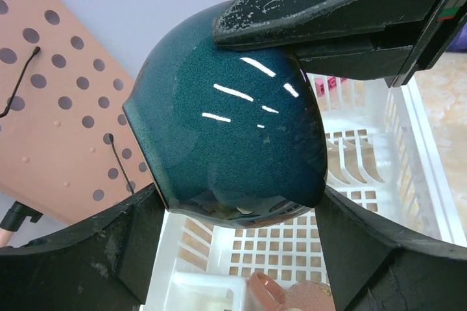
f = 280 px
Judging by the image, how wide do you think the teal bowl is? Measure in mm.
=> 72 mm
depth from camera for the pink mug
Measure in mm.
=> 277 mm
What's the camera depth reading for the teal bowl? Measure in mm.
=> 103 mm
